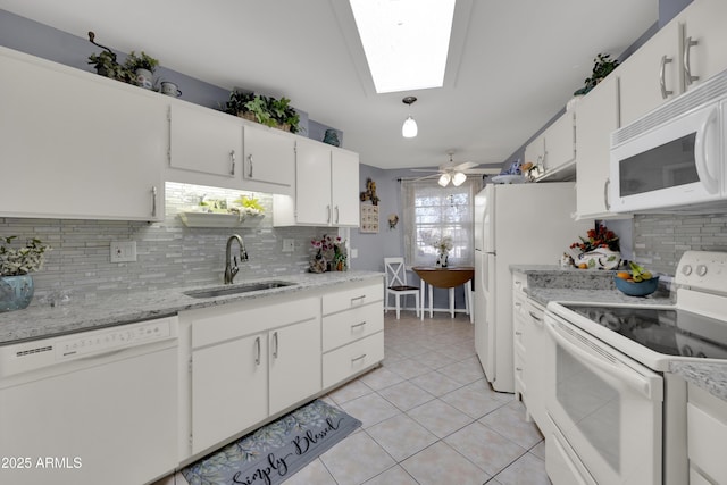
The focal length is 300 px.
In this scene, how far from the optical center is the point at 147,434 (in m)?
1.38

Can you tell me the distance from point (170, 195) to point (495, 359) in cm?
268

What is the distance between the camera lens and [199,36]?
1721mm

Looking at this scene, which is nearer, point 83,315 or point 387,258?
point 83,315

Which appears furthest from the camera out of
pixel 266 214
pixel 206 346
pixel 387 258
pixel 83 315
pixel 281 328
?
pixel 387 258

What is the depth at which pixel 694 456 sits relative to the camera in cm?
72

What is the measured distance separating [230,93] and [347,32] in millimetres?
1134

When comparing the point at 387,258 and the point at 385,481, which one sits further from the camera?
the point at 387,258

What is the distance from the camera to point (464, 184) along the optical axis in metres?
4.88

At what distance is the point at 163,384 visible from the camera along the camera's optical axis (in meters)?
1.43

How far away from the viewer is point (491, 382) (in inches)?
95.6

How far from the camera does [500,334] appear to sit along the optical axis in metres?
2.38

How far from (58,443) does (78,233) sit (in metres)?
1.03

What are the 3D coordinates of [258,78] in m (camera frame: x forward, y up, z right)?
(2.19, 1.20, -0.77)

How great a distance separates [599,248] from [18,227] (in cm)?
328

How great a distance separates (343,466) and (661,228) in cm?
215

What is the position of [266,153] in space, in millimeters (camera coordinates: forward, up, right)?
(2250, 667, -731)

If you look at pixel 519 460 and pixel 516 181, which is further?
pixel 516 181

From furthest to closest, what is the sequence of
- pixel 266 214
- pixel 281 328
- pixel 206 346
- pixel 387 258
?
1. pixel 387 258
2. pixel 266 214
3. pixel 281 328
4. pixel 206 346

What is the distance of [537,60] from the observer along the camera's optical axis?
198cm

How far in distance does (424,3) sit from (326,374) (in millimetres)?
2486

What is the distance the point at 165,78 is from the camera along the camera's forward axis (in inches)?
78.9

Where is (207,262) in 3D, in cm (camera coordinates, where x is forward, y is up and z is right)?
(216, -15, -113)
